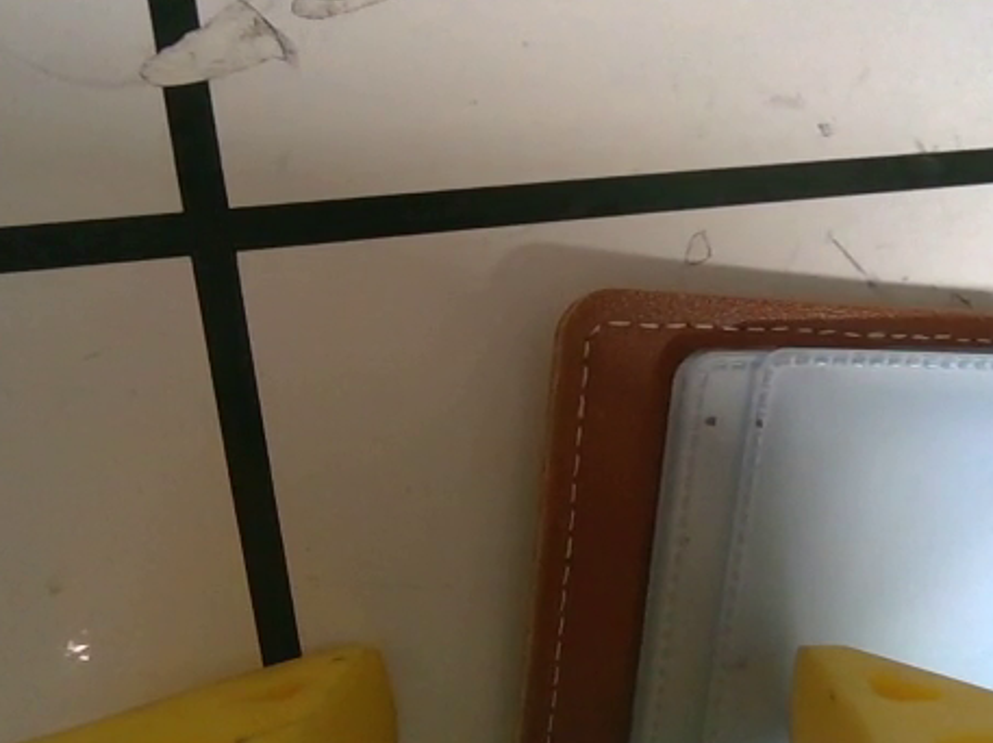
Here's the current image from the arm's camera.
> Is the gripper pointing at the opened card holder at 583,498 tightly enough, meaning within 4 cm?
yes
